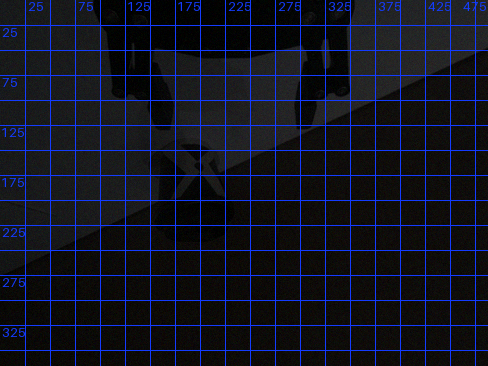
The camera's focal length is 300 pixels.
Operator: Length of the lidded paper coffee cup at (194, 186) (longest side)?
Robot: 12.1 centimetres
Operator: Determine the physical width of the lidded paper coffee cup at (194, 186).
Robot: 7.4 centimetres
